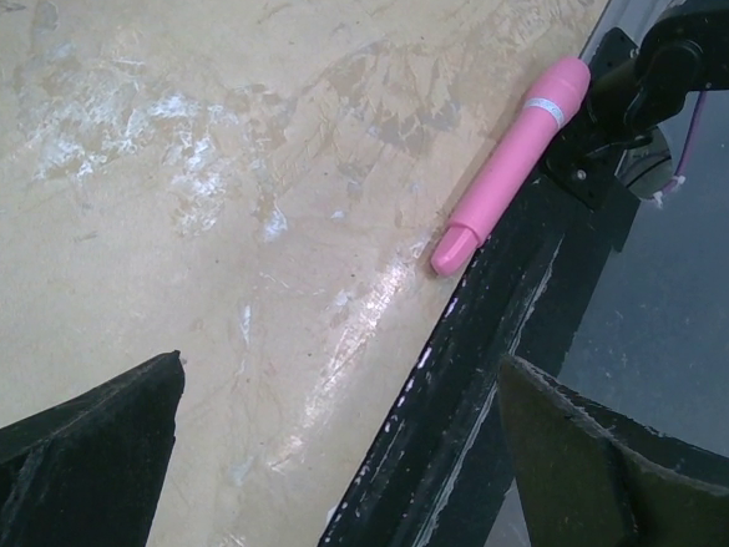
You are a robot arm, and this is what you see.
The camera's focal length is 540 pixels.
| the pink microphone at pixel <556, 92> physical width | 3.3 cm |
